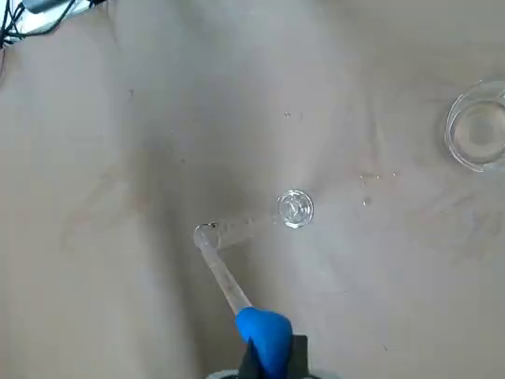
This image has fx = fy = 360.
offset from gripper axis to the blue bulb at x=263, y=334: left by 5 millimetres, up by 16 millimetres
